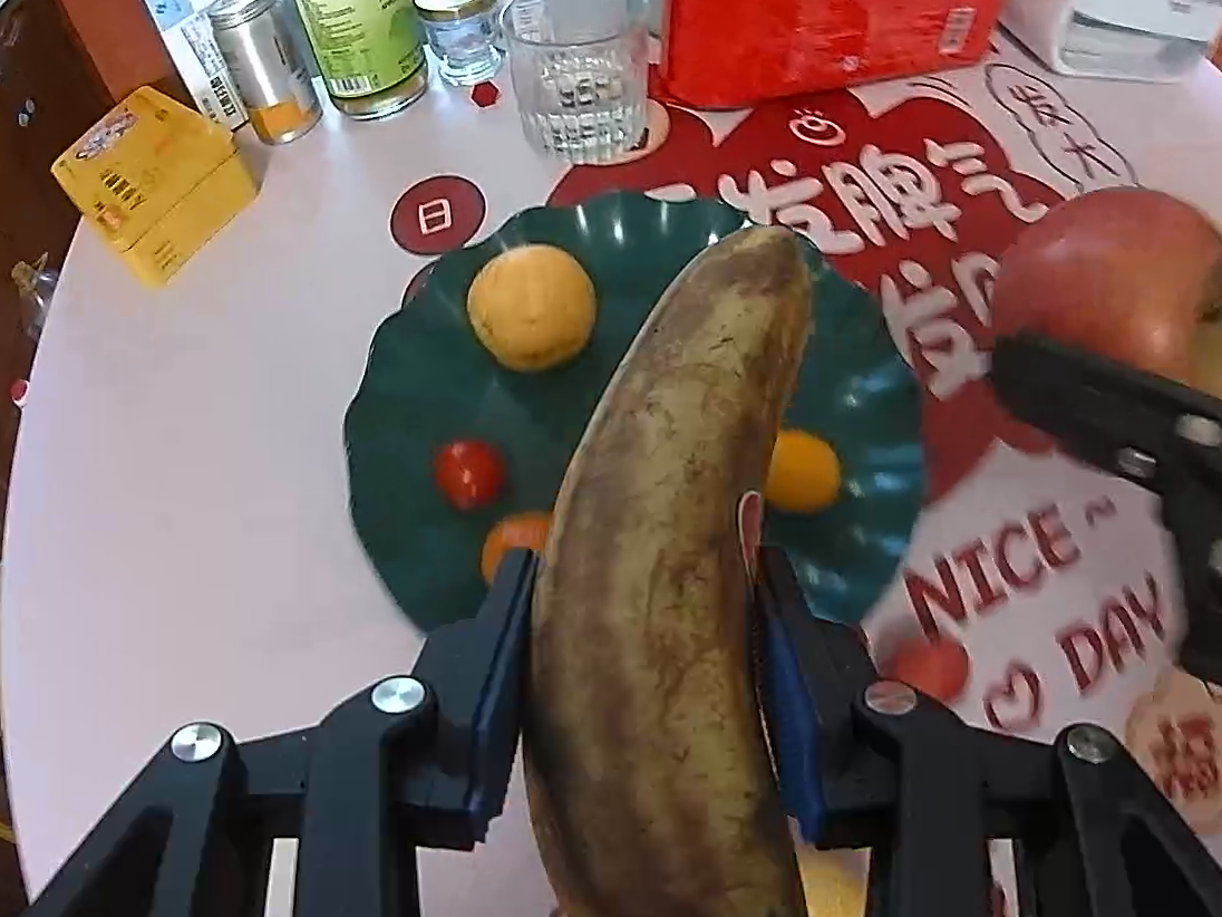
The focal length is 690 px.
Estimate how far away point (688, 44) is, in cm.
36.7
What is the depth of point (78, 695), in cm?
23.1
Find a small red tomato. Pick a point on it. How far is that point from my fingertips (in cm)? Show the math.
Where the fingertips would meet: pixel (631, 574), depth ≈ 13.1 cm
Small red tomato: pixel (467, 473), depth ≈ 26.2 cm
Forward = object depth - fingertip depth = 26.2 - 13.1 = 13.1 cm
Right of the fingertips ≈ -6.4 cm
Down from the fingertips ≈ -0.4 cm
Straight-line distance = sqrt(forward^2 + right^2 + down^2) = sqrt(13.1^2 + (-6.4)^2 + (-0.4)^2) = 14.6 cm
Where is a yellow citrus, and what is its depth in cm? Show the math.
Location: (529, 309)
Edges: (477, 339), (589, 276)
Apparent size = sqrt((589 - 477)^2 + (339 - 276)^2) = 129 px
Physical size ≈ 5.4 cm
Distance from the camera = focal length * physical size / apparent size = 690 * 5.4 / 129 = 28.9 cm
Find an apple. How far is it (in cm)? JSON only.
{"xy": [1128, 287], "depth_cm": 10.0}
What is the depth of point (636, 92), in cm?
37.3
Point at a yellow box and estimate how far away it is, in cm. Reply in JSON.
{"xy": [153, 181], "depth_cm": 33.4}
